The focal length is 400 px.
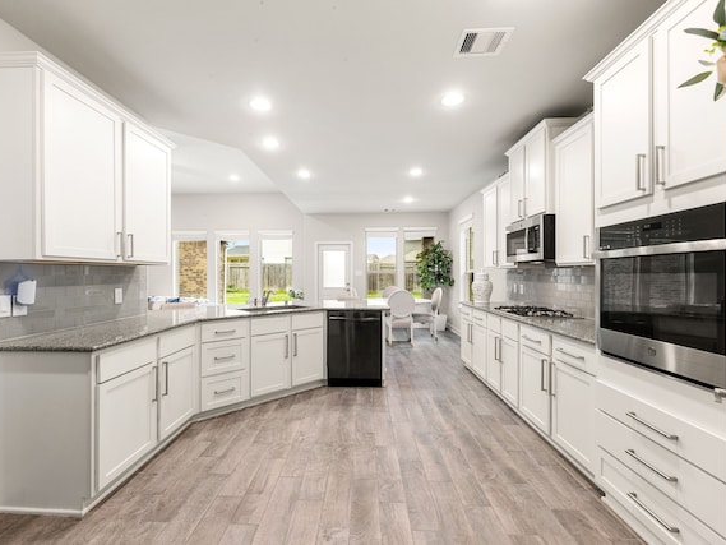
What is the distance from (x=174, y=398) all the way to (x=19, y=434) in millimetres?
925

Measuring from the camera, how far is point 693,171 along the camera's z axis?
1599mm

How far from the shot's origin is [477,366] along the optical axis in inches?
180

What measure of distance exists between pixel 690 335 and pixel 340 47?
91.0 inches

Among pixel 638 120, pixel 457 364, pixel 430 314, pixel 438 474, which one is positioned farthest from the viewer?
pixel 430 314

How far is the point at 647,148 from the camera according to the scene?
73.0 inches

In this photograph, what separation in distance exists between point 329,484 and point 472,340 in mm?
2898

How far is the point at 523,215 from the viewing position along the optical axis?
378cm

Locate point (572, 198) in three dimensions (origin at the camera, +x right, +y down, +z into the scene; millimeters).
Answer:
(1576, -559, 3086)

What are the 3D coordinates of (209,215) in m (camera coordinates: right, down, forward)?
(-3.33, -1.24, 8.58)

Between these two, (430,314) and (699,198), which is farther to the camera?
(430,314)

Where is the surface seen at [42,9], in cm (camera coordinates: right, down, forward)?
(-171, -140, 208)

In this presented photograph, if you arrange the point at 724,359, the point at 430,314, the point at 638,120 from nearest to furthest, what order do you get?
1. the point at 724,359
2. the point at 638,120
3. the point at 430,314

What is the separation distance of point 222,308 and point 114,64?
7.52 feet

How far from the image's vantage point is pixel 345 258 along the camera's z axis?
9061mm

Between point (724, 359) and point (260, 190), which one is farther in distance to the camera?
point (260, 190)

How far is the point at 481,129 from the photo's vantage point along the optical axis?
12.8 feet

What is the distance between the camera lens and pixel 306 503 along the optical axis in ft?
6.92

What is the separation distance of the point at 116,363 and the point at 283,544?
1.29 meters

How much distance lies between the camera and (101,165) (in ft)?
7.90

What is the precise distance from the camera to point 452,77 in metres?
2.84

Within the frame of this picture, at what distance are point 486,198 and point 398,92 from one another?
2.47m

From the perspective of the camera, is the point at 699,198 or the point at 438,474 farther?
the point at 438,474
